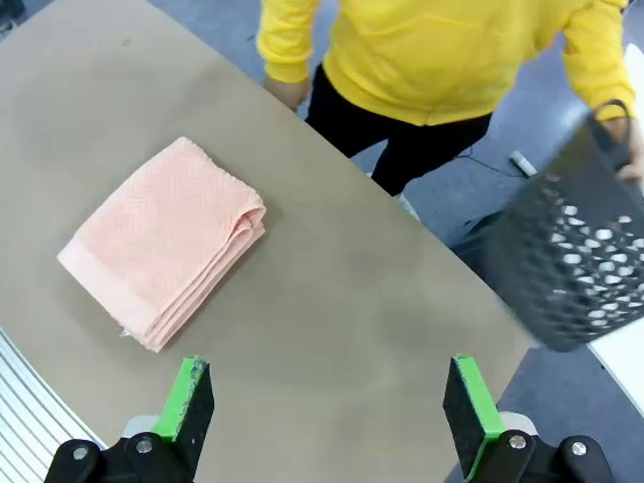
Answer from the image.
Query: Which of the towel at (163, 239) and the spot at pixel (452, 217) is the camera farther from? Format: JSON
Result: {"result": "spot at pixel (452, 217)"}
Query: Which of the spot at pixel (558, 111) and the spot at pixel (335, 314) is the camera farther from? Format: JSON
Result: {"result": "spot at pixel (558, 111)"}
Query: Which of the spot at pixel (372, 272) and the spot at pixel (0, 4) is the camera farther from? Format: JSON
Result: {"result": "spot at pixel (0, 4)"}
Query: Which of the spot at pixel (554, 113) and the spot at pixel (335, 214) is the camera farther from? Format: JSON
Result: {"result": "spot at pixel (554, 113)"}
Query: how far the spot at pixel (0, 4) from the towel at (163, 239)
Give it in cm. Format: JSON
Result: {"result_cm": 216.0}
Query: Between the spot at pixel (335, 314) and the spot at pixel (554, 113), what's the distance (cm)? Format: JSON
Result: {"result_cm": 211.7}
